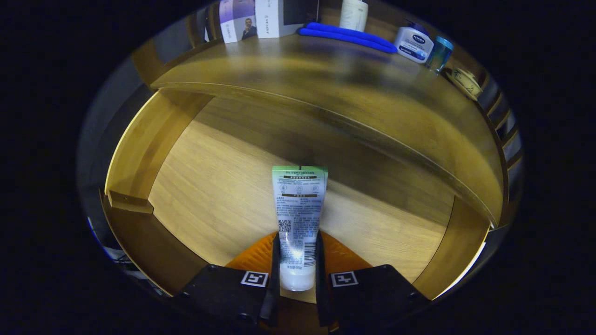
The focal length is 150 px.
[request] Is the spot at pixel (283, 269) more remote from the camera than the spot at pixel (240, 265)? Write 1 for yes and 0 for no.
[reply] 1
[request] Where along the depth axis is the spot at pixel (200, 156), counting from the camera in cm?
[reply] 18.6
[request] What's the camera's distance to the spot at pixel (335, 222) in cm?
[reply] 16.1
